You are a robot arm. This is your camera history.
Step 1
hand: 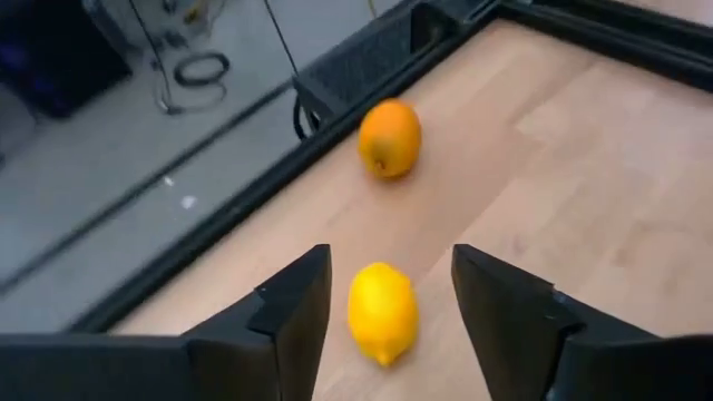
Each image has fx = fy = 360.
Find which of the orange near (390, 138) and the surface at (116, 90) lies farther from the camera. surface at (116, 90)
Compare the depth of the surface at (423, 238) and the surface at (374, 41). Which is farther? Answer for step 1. surface at (374, 41)
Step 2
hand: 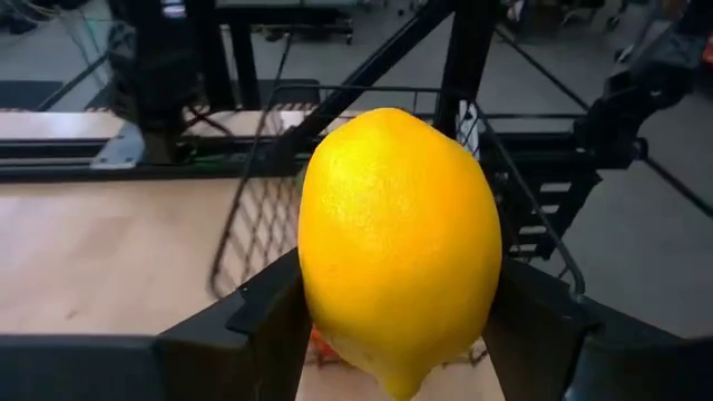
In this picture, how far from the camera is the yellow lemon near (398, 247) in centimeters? 7.0
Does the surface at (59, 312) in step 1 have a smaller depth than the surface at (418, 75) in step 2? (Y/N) Y.
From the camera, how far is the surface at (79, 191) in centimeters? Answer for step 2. 44.7
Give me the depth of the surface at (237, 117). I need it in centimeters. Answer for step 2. 59.2
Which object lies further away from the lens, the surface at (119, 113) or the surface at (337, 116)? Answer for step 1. surface at (119, 113)
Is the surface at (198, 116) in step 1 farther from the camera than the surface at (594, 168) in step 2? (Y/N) Y.
